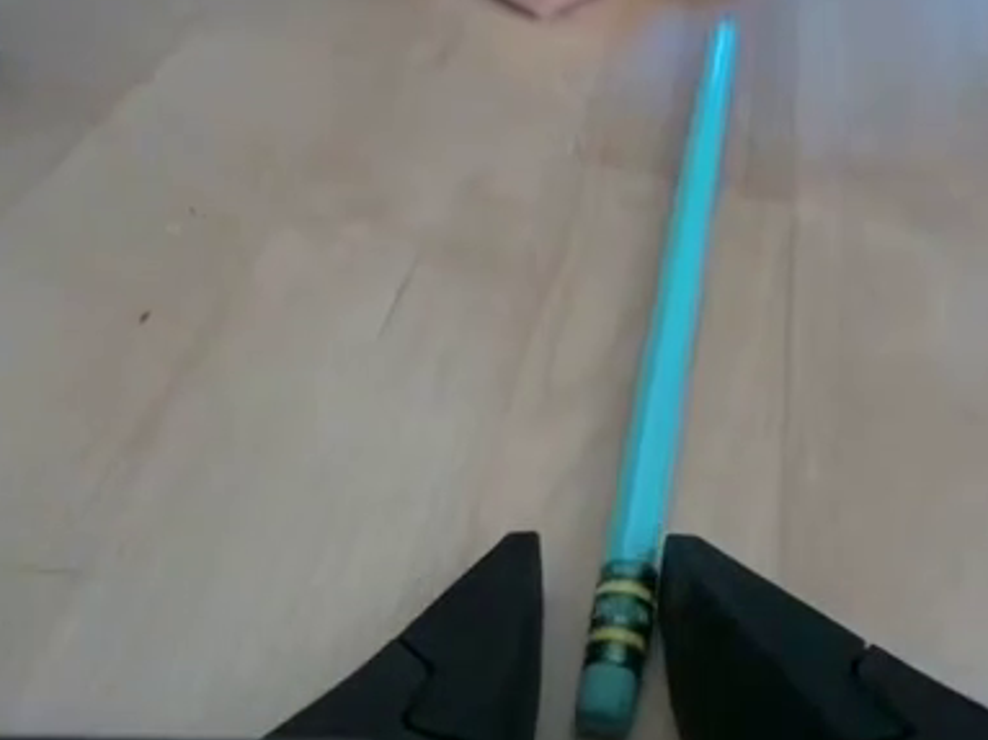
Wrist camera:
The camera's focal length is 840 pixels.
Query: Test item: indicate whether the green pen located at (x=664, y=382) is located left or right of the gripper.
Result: right
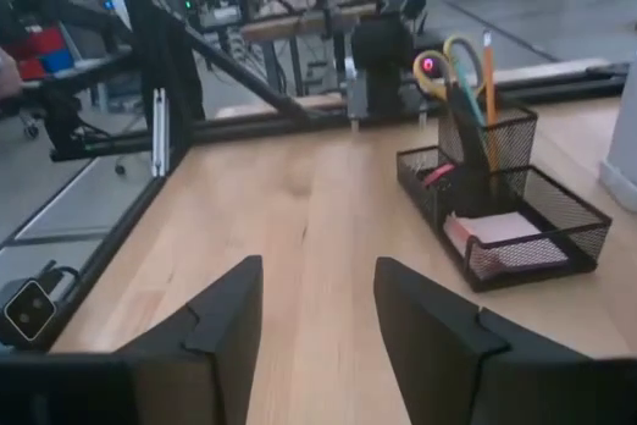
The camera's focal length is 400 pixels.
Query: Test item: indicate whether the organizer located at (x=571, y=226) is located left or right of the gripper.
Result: right
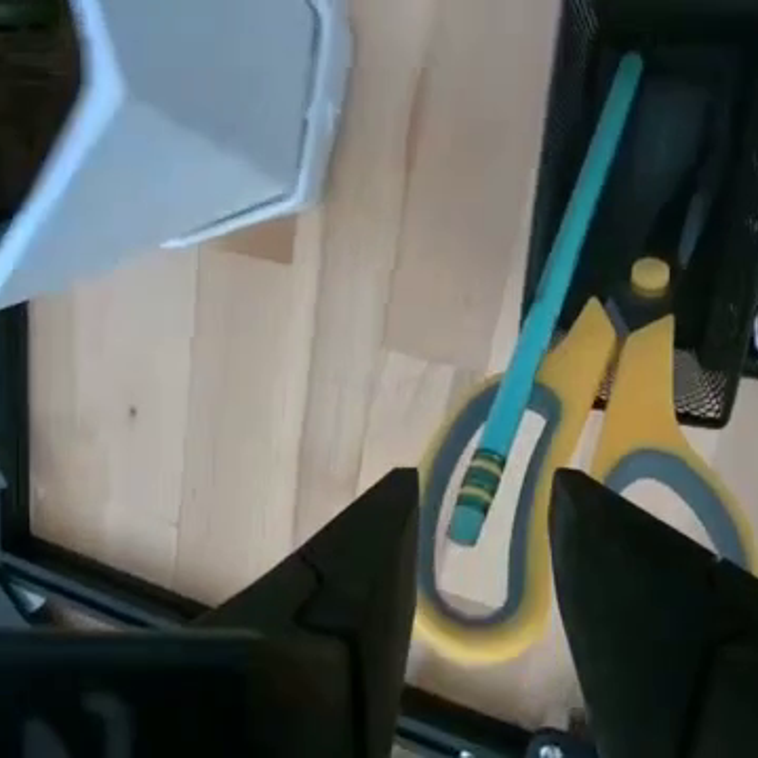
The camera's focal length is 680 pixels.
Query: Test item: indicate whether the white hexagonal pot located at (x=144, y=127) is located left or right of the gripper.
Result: left
